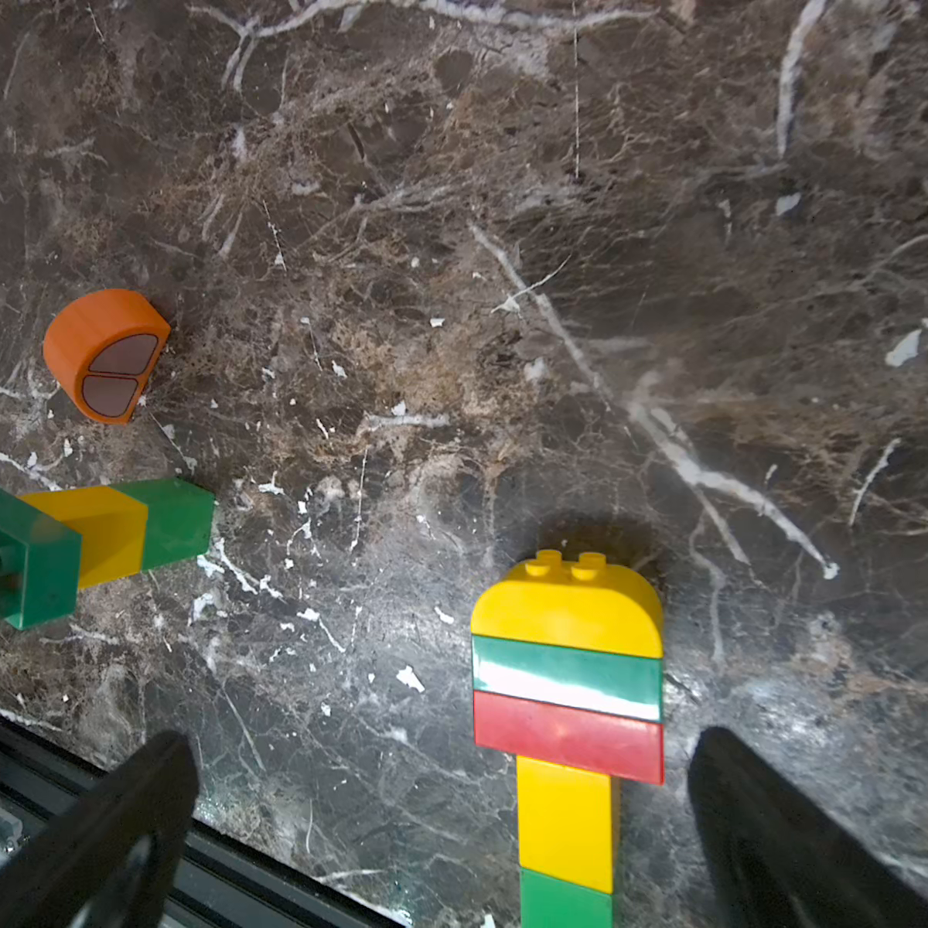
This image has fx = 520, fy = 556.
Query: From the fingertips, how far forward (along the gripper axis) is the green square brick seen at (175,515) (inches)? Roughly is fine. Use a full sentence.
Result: Along where the gripper points, the separation between its tips and the green square brick seen at (175,515) is 6 inches.
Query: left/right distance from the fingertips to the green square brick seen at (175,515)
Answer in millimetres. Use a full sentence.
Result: To line the gripper up with the green square brick seen at (175,515), it needs to move 132 millimetres left.
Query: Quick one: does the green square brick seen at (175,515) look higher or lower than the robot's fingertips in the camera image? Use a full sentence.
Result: The green square brick seen at (175,515) is higher in the camera image.
